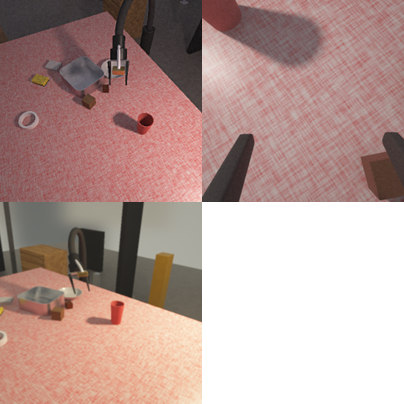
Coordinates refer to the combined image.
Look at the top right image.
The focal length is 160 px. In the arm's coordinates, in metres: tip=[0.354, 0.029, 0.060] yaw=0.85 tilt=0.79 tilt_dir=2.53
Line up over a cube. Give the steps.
Cube: at (382, 176)
Going straight down, the gripper lands at: (318, 134)
Gap right in the picture ≈ 0.059 m
Gap up in the picture ≈ -0.039 m
Picture right, in the arm's axes = (cos(yaw), sin(yaw)) = (cos(0.85), sin(0.85)) = (0.660, 0.751)
Picture up, in the arm's axes = (-sin(yaw), cos(yaw)) = (-0.751, 0.660)
Move = gap right × picture right + gap up × picture up = 0.059 × (0.660, 0.751) + (-0.039) × (-0.751, 0.660) = (0.068, 0.019) m
New position = tip + move = (0.354, 0.029) + (0.068, 0.019) = (0.422, 0.048) m
Distance to move = √(0.068² + 0.019²) = 0.071 m
Lined up before the move (within 0.02 m)? 0.071 ≥ 0.02, so no
